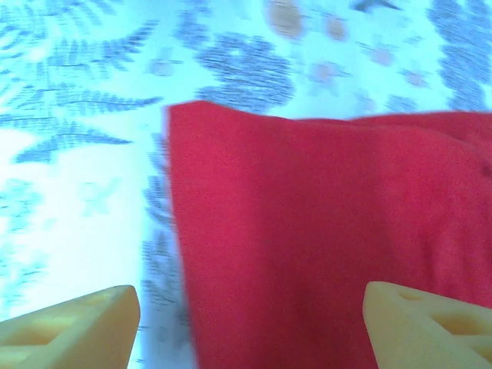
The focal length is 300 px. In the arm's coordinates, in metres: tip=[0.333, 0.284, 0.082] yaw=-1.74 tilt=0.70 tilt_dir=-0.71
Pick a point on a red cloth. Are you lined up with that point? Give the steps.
Red cloth: pixel (296, 213)
Where the gripper would land if it went straight down: (208, 277)
Gap right in the picture ~ 0.044 m
Gap up in the picture ~ 0.029 m
Picture right, in the arm's axes = (cos(yaw), sin(yaw)) = (cos(-1.74), sin(-1.74)) = (-0.168, -0.986)
Picture up, in the arm's axes = (-sin(yaw), cos(yaw)) = (0.986, -0.168)
Move = gap right * picture right + gap up * picture up = 0.044 * (-0.168, -0.986) + 0.029 * (0.986, -0.168) = (0.021, -0.048) m
Goal = tip + move = (0.333, 0.284) + (0.021, -0.048) = (0.354, 0.236) m
Distance to move = sqrt(0.021**2 + (-0.048)**2) = 0.052 m
Lined up (within 0.02 m)? 0.052 >= 0.02, so no
